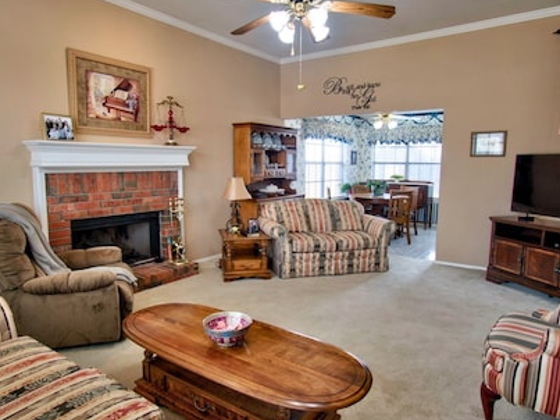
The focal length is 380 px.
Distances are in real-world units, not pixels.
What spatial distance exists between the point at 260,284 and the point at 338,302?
3.06ft

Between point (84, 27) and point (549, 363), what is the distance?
4.29 metres

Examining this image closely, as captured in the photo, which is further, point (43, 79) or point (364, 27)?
point (364, 27)

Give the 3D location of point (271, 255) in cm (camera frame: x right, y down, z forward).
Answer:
(-11, 56, 466)

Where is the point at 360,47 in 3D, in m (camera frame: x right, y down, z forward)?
(1.11, -2.24, 5.24)

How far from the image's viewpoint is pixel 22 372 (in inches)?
61.3

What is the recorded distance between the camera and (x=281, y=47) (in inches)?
213

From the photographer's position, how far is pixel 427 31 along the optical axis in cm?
470

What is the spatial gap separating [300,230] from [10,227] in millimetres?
3174

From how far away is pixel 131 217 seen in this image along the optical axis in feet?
13.8

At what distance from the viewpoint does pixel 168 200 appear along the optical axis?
176 inches

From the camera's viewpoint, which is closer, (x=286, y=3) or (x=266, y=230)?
(x=286, y=3)

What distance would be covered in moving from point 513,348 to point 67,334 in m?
2.67

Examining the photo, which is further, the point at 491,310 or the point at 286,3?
the point at 491,310

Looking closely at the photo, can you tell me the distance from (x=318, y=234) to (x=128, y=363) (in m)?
2.80

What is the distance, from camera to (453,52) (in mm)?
4653

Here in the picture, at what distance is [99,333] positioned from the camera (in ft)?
8.63

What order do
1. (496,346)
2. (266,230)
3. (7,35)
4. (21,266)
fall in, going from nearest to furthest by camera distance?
1. (496,346)
2. (21,266)
3. (7,35)
4. (266,230)

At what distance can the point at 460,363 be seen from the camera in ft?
8.35

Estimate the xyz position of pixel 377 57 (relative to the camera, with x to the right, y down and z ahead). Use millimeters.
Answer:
(1317, -2070, 5161)

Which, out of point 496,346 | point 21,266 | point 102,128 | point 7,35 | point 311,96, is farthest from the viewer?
point 311,96

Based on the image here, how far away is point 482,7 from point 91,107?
13.7ft

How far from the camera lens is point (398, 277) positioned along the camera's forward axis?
4405mm
